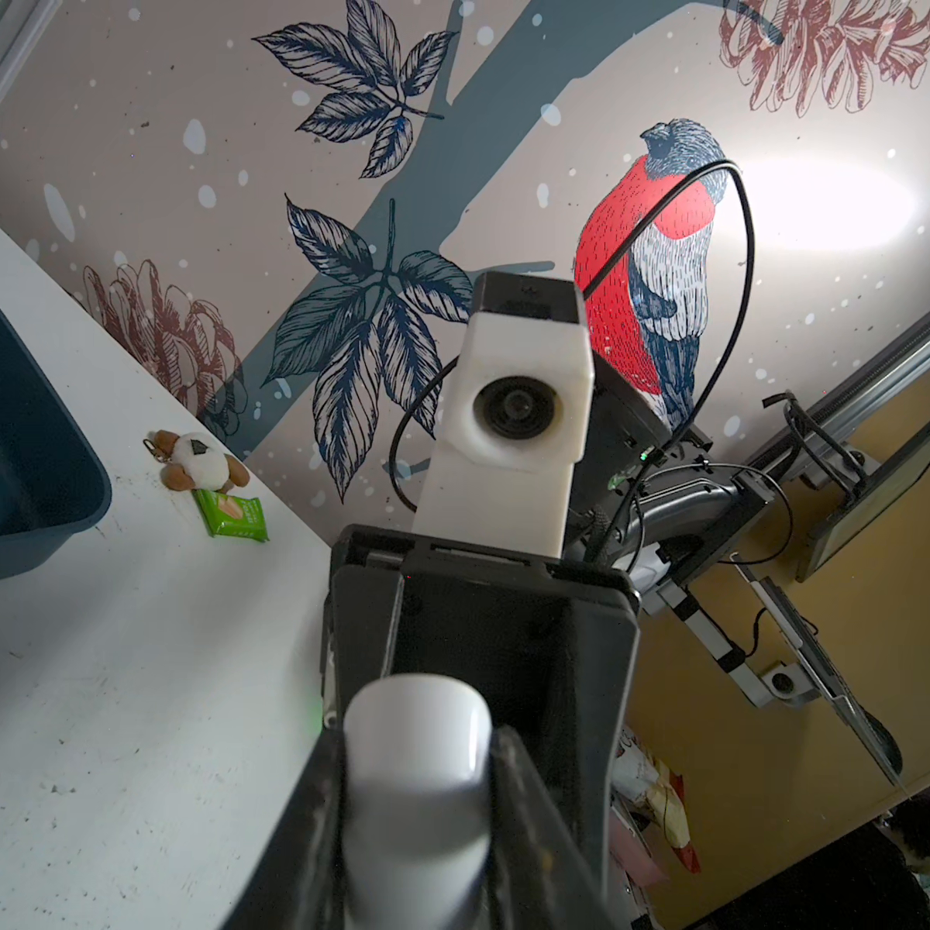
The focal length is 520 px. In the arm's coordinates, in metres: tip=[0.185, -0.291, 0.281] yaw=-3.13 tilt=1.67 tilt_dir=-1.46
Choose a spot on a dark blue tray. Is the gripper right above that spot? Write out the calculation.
Dark blue tray: at (11, 483)
Where the gripper would land: (409, 756)
Gap right in the image ≈ -0.169 m
Gap up in the image ≈ 0.297 m
Image right, in the arm's axes = (cos(yaw), sin(yaw)) = (cos(-3.13), sin(-3.13)) = (-1.000, -0.012)
Image up, in the arm's axes = (-sin(yaw), cos(yaw)) = (0.012, -1.000)
Move = gap right × image right + gap up × image up = -0.169 × (-1.000, -0.012) + 0.297 × (0.012, -1.000) = (0.173, -0.295) m
New position = tip + move = (0.185, -0.291) + (0.173, -0.295) = (0.358, -0.586) m
Distance to move = √(0.173² + (-0.295)²) = 0.342 m
Lined up (within 0.02 m)? 0.342 ≥ 0.02, so no
